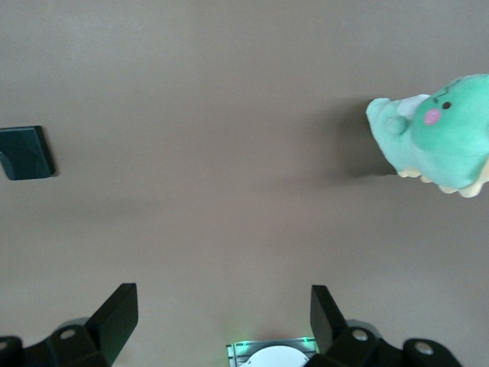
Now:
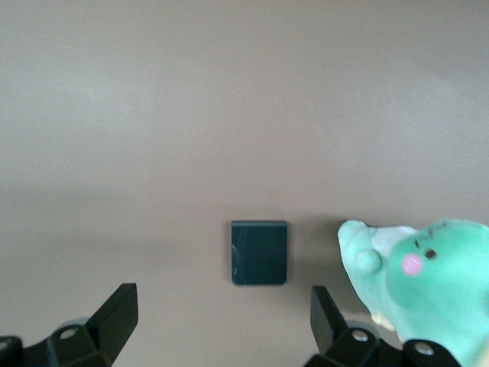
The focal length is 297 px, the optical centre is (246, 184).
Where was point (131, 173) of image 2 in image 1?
[186, 91]
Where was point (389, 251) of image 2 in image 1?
[412, 114]
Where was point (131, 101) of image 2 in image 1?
[172, 25]
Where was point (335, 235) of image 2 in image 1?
[364, 112]
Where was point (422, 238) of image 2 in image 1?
[440, 95]
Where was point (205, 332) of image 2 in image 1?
[267, 208]
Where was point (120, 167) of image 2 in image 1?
[176, 87]
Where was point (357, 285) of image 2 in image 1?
[386, 149]
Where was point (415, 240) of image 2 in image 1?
[434, 98]
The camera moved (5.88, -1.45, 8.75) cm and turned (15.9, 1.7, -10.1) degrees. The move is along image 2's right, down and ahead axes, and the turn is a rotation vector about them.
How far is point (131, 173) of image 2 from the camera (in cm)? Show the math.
Match in image 1: (186, 91)
Lens distortion: small
With the camera's turn undone = (186, 91) rotated by (-15.9, -1.7, 10.1) degrees = (189, 166)
Shift in x = 189 - 131 = 58 px
Pixels from centre = 189 - 246 = -57 px
Depth = (focal length × move right - pixels from centre × move ahead) / shift = (297 × 5.88 - (-57) × 8.75) / 58 = (1746.36 - (-498.75)) / 58 = 2245.11 / 58 = 38.7 cm
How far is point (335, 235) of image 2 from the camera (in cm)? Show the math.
Match in image 1: (364, 112)
Lens distortion: small
With the camera's turn undone = (364, 112) rotated by (-15.9, -1.7, 10.1) degrees = (355, 216)
Shift in x = 355 - 335 = 20 px
Pixels from centre = 355 - 246 = 109 px
Depth = (focal length × move right - pixels from centre × move ahead) / shift = (297 × 5.88 - 109 × 8.75) / 20 = (1746.36 - 953.75) / 20 = 792.61 / 20 = 39.6 cm
